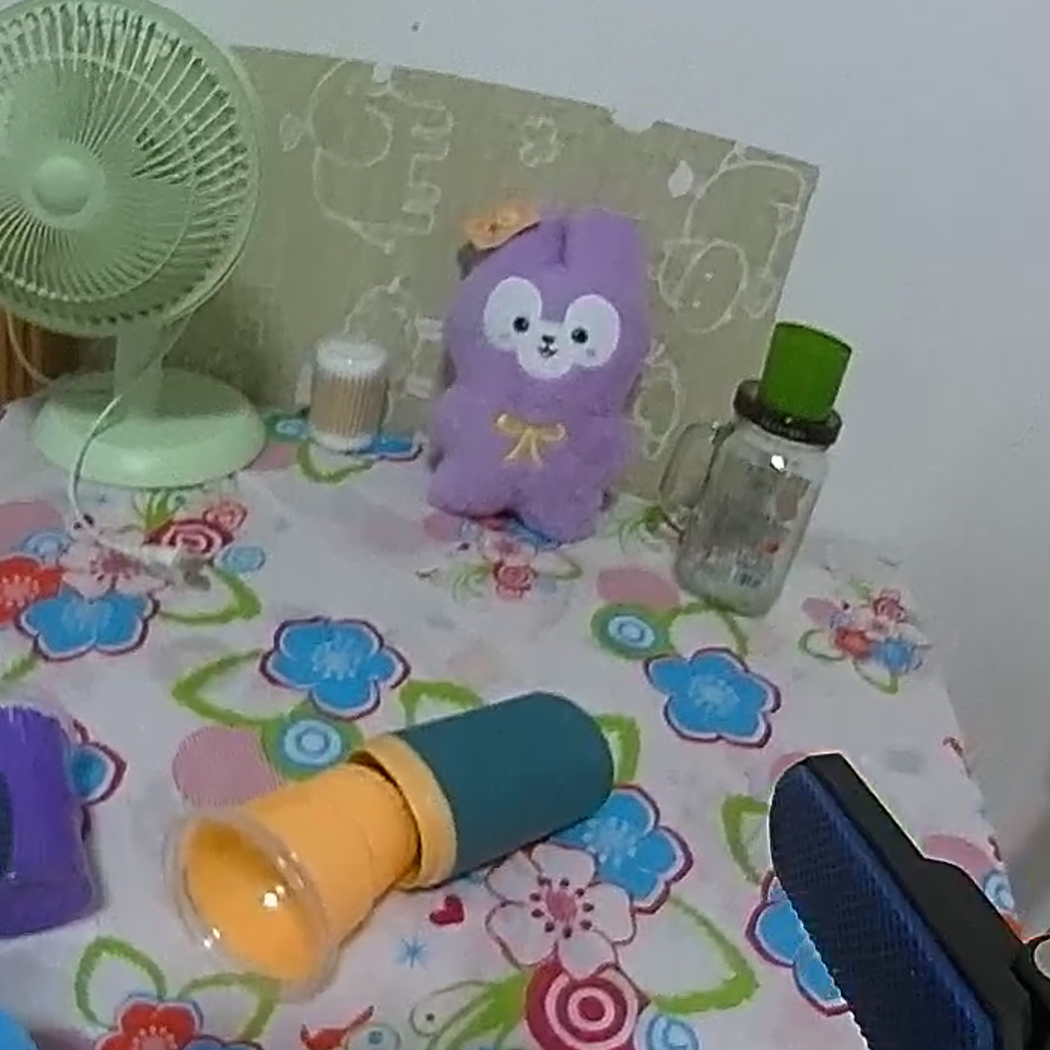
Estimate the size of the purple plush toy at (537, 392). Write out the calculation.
True span ≈ 21.1 cm
Opposite edges: (521, 519), (561, 218)
Span in the image = √((561 - 521)² + (519 - 218)²) = 304 px
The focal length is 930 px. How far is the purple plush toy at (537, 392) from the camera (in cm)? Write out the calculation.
Depth = focal length · true span / span in the image = 930 · 21.1 / 304 = 64.5 cm
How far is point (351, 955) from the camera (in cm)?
33.1
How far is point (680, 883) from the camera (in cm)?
38.0
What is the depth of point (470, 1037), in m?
0.303
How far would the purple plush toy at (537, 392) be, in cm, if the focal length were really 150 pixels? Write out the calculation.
Depth = focal length · true span / span in the image = 150 · 21.1 / 304 = 10.4 cm
